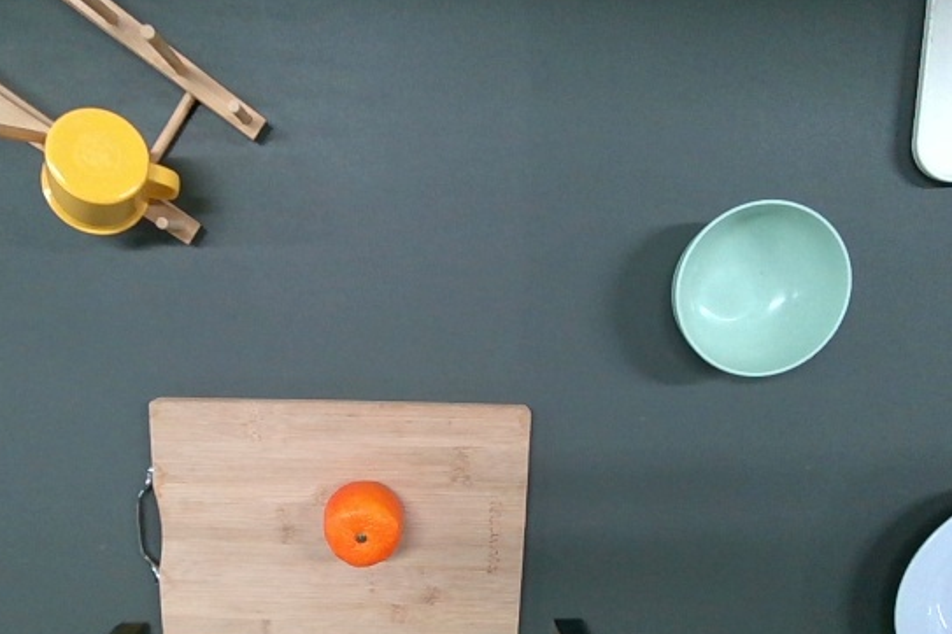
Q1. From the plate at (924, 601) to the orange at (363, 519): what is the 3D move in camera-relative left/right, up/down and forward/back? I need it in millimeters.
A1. left 495, then up 82, then back 50

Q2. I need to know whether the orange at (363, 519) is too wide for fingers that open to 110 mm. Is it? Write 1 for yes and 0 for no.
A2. 0

